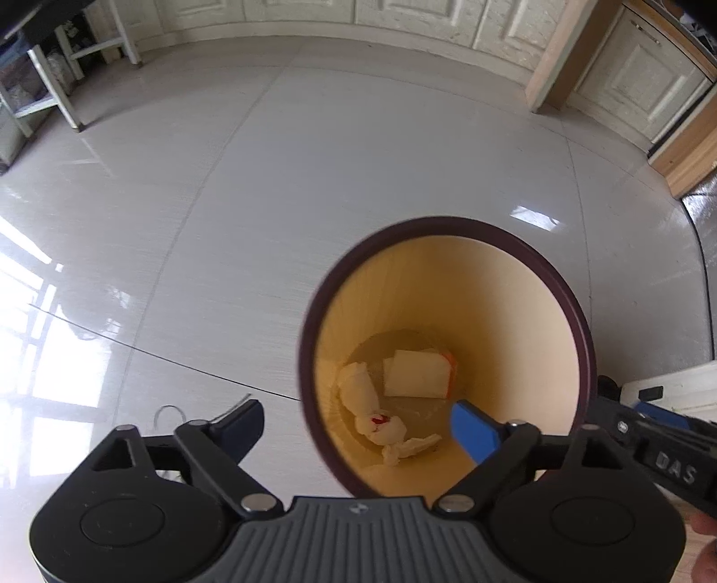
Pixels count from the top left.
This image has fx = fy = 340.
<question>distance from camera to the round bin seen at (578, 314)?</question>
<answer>24.4 cm</answer>
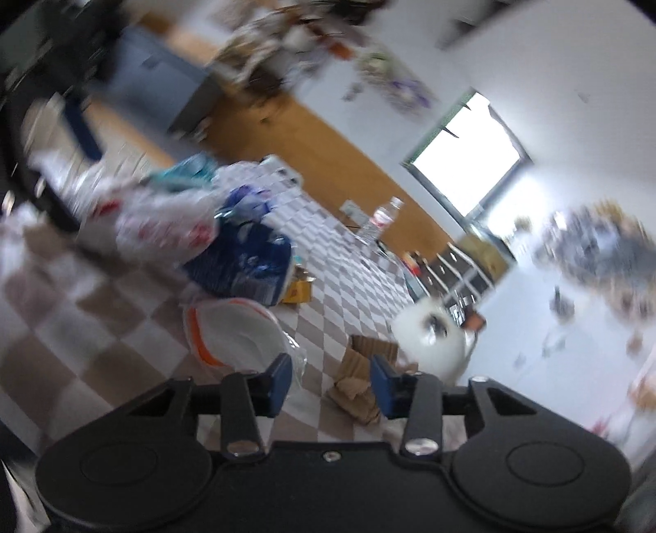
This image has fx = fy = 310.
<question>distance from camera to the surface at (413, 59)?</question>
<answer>141.8 cm</answer>
